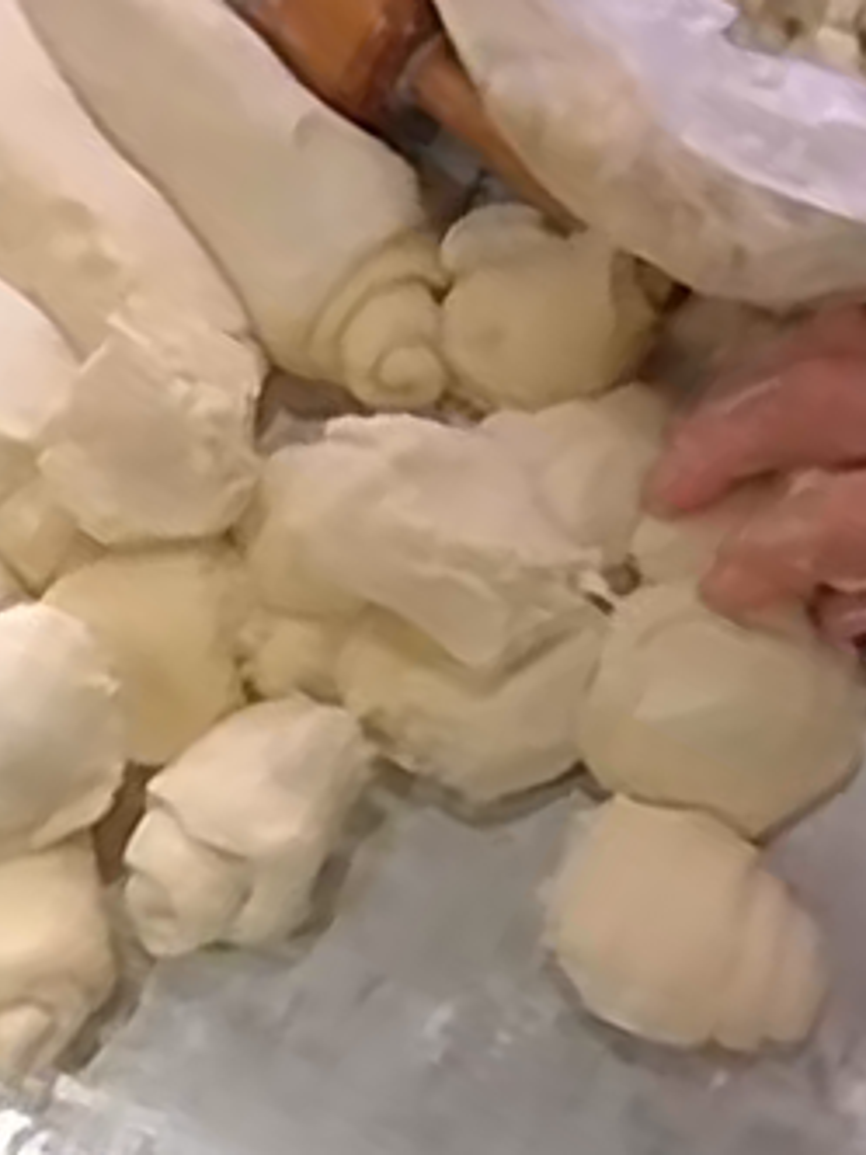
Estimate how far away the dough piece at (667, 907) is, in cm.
47.0
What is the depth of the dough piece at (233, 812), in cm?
46.9
